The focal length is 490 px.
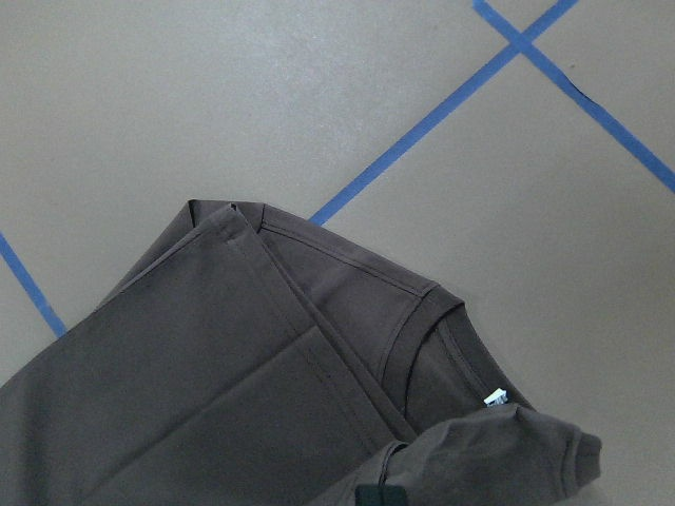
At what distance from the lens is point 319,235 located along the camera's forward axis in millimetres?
347

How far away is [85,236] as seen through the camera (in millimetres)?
376

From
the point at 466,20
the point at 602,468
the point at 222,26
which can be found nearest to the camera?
the point at 602,468

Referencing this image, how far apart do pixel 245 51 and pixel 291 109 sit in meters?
0.064

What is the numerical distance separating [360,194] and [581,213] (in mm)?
149

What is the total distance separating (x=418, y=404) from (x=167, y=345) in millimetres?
182

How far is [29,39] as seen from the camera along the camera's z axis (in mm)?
415

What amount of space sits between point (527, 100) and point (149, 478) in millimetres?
373

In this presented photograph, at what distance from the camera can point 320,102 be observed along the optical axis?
36.5 centimetres

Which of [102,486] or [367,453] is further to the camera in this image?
[102,486]

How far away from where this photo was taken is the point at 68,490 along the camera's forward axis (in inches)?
13.63

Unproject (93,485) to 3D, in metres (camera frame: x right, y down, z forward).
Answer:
(-0.174, 0.166, 0.344)

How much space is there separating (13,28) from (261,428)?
0.399 meters

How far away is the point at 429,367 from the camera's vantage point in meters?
0.323

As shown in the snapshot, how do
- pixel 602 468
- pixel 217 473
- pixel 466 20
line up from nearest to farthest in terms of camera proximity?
pixel 602 468, pixel 217 473, pixel 466 20

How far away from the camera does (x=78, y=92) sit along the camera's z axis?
399 mm

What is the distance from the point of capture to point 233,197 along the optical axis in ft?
1.190

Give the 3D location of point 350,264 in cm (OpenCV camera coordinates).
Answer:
(0.8, 0.9, 34.0)

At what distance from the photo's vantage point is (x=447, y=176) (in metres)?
0.341

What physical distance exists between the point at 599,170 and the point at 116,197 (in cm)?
35.0

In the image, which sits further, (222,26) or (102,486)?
(222,26)

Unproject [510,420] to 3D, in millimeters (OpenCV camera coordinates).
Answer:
(89, 87, 252)
